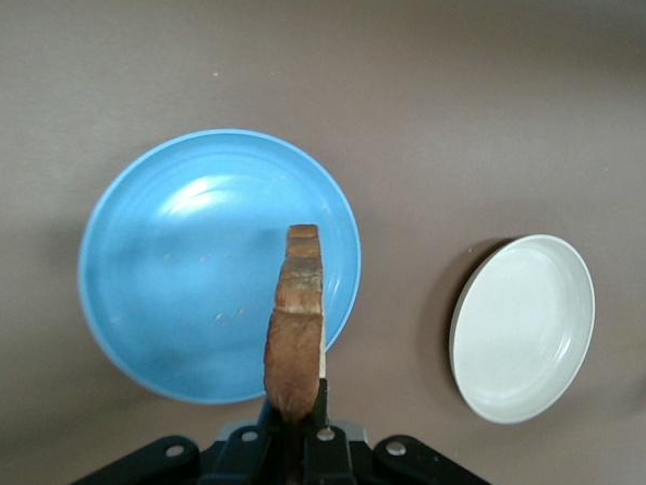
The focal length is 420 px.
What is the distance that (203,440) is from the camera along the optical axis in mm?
339

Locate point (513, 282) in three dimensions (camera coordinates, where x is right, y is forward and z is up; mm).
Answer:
(203, 447, -43)

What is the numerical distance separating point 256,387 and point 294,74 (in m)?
0.25

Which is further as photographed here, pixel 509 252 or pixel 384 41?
pixel 509 252

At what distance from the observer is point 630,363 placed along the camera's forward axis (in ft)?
1.85

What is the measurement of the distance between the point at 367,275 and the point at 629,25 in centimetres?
42.2

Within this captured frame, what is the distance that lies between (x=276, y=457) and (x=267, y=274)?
0.21 m

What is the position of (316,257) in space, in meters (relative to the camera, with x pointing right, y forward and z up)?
(-0.002, 0.160, -0.006)

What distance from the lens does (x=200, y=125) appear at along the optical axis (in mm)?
307

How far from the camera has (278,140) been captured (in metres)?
0.31

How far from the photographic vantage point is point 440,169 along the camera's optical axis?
1.303 ft

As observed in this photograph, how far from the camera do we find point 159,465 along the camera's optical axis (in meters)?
0.10

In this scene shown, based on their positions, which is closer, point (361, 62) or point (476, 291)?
point (361, 62)

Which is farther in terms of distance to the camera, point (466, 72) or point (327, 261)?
point (466, 72)

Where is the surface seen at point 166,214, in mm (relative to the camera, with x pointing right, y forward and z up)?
(-110, 296, 20)

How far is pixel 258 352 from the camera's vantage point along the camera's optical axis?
0.34 meters

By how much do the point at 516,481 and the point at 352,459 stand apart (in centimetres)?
50.4

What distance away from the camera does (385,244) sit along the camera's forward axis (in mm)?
383

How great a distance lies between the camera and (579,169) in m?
0.47

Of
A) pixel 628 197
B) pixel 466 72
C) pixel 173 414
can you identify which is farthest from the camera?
pixel 628 197

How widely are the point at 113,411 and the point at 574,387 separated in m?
0.52

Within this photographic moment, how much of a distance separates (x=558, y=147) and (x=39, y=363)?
0.52 meters

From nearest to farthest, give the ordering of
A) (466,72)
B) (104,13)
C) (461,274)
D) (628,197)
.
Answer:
1. (104,13)
2. (466,72)
3. (461,274)
4. (628,197)
